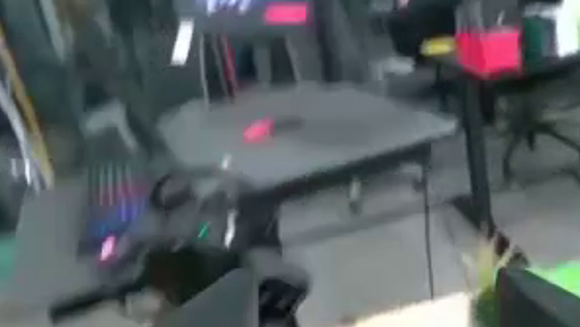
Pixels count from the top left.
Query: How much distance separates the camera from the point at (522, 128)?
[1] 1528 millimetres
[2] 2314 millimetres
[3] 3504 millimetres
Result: [3] 3504 millimetres
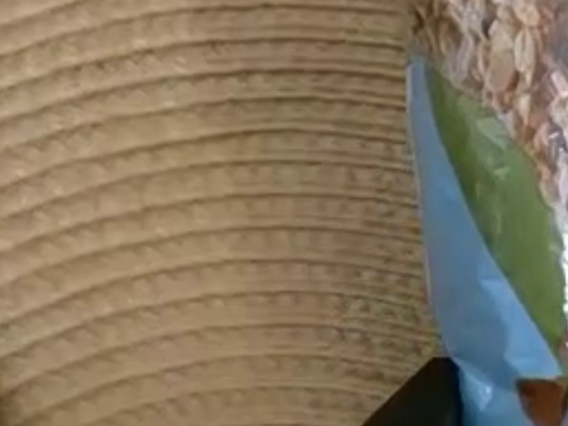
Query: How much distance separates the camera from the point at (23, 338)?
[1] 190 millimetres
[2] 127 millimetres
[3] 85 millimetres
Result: [2] 127 millimetres
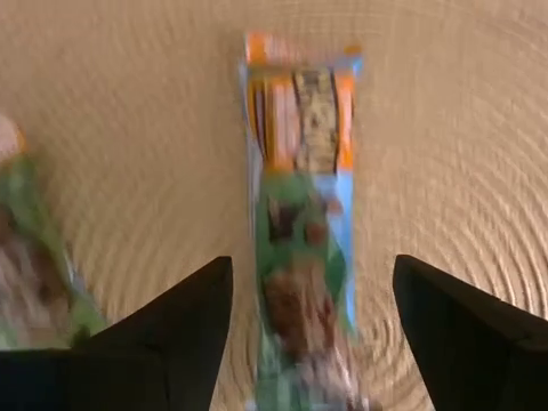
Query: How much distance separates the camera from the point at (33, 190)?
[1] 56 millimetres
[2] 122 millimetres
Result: [2] 122 millimetres
